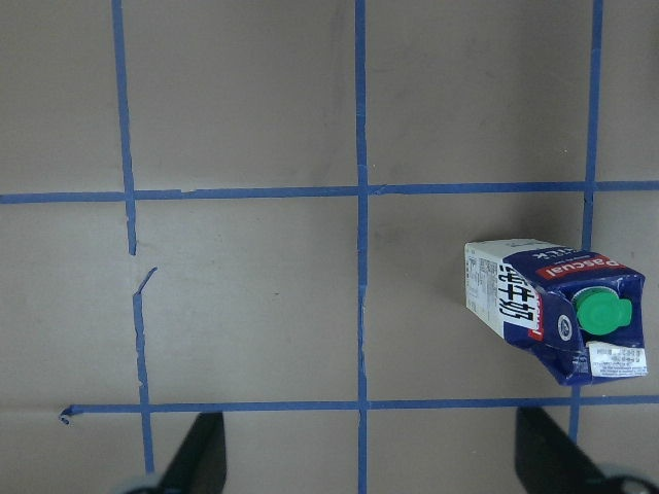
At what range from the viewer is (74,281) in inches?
20.35

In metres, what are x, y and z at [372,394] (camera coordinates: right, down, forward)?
(0.045, 0.165, 0.536)

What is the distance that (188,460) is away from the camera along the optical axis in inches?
4.57

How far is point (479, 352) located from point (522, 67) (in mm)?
302

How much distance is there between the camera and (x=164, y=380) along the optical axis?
1.752 ft

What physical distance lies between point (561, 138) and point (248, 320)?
38.1cm

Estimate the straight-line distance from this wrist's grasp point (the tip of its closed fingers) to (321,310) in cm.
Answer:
36.2

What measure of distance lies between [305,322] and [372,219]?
0.13 metres

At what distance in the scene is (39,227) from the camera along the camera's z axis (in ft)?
1.67

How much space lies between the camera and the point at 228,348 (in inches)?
20.78

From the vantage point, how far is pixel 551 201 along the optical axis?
1.649 feet

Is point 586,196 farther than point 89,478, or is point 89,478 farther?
point 89,478

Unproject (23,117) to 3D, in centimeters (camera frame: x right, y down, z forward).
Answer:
(-31.8, -13.3, 49.1)

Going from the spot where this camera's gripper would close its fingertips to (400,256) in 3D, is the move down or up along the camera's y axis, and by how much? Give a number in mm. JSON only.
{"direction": "up", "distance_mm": 47}

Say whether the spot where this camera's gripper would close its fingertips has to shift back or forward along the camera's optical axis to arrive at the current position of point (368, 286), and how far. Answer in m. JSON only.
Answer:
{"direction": "forward", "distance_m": 0.357}

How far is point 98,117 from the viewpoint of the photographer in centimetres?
49.1

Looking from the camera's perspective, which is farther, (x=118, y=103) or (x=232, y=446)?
(x=232, y=446)

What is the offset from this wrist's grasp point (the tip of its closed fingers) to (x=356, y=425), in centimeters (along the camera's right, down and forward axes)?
(1.7, 14.4, 38.1)

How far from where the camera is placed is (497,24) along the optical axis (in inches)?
18.72

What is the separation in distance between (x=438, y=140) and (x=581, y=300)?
23.1cm

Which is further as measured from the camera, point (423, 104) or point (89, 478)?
point (89, 478)

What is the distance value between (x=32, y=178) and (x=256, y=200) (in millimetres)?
236

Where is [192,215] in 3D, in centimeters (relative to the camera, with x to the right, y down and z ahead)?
(-14.7, -3.3, 50.6)

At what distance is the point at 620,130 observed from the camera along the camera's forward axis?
491 millimetres

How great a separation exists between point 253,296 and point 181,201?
12.7cm
